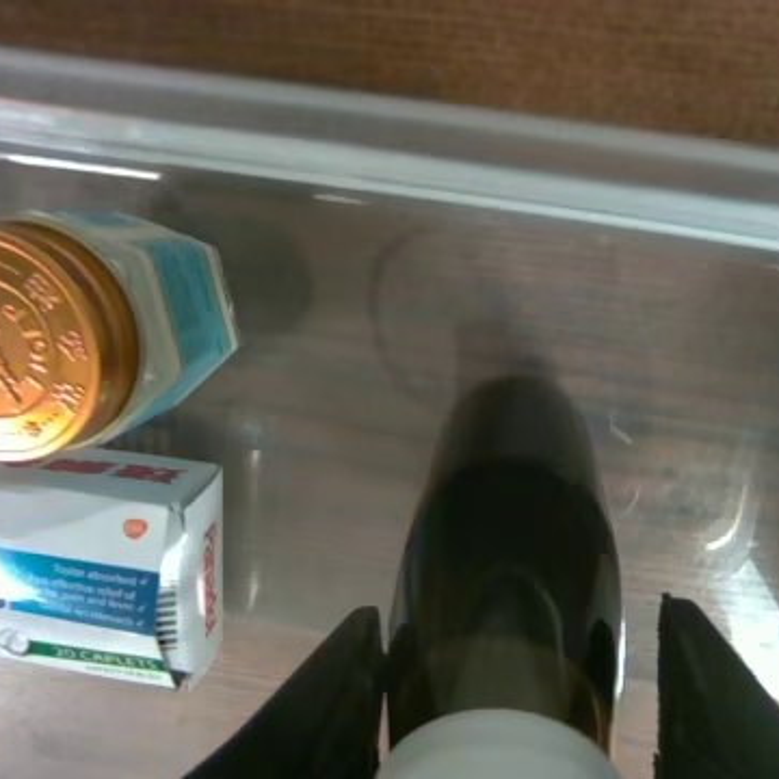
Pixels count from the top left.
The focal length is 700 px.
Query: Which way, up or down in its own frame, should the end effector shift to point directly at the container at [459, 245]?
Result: up
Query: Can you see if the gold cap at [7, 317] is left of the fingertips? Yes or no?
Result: yes
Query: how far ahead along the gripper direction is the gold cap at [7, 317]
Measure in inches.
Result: 1.3
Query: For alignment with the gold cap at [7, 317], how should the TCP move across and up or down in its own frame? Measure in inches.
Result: left: 3.0, up: 1.4
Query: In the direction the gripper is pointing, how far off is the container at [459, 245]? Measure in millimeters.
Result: 84
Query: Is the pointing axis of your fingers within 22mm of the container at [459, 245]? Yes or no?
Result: no
